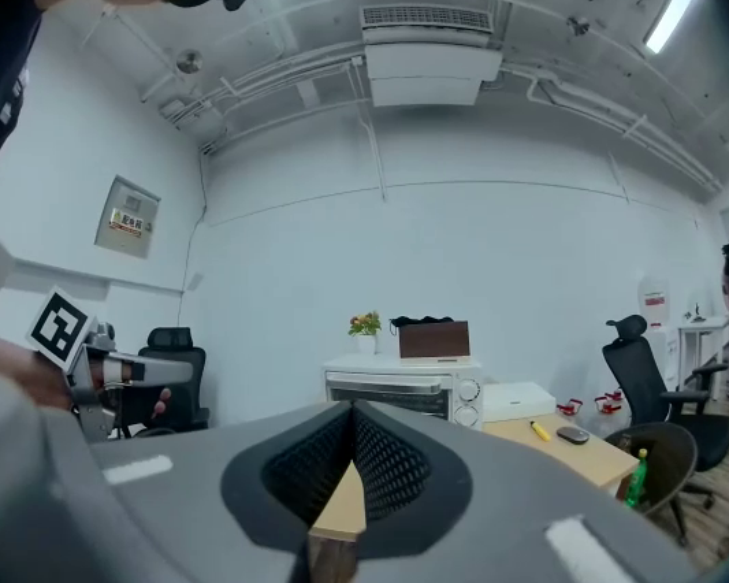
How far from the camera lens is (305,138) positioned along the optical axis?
1.670 m

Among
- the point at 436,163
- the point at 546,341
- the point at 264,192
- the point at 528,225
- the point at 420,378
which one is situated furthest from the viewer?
the point at 264,192

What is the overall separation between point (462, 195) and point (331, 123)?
54.06 inches

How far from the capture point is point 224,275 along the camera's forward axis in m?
1.563

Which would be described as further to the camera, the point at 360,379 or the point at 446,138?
the point at 446,138

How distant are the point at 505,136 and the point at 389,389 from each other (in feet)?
7.517

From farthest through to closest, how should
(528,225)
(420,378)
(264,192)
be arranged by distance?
(264,192) → (528,225) → (420,378)

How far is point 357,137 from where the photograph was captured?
5.265 feet

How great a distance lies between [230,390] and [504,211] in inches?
100.83

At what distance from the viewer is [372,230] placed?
1448mm

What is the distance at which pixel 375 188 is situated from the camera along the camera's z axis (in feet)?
4.931

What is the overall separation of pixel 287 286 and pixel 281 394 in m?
0.801

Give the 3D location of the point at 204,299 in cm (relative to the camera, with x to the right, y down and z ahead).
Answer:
(-142.8, 5.3, 156.4)

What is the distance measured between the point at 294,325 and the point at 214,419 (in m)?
1.212

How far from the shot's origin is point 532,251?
1.269 metres

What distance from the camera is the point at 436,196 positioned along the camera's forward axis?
4.692ft

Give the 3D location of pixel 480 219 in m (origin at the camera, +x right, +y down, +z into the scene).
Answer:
(0.838, -0.524, 1.359)

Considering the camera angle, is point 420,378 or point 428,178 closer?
point 420,378

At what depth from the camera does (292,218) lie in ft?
5.096

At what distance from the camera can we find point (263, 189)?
5.396 feet

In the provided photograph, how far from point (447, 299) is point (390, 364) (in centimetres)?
92.2

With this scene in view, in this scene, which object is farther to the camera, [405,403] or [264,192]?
[264,192]

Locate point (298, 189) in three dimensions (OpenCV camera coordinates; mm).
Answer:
(-539, -854, 1590)
